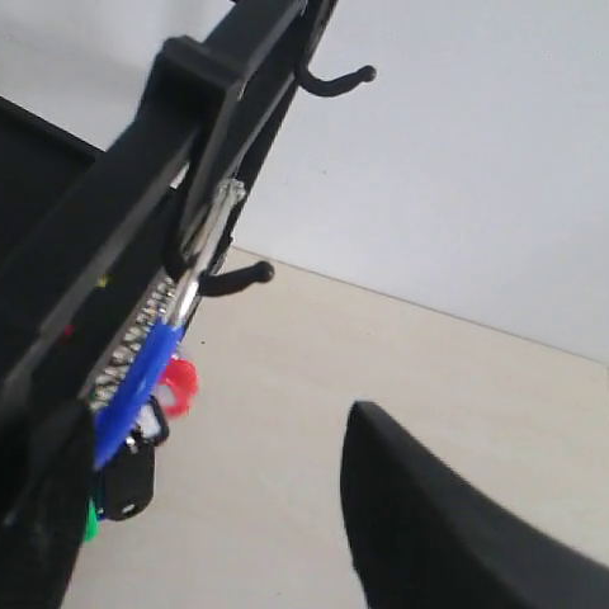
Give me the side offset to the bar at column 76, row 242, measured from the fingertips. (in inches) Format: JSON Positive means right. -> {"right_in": -0.8}
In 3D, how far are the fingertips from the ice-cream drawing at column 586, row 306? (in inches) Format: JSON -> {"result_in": null}
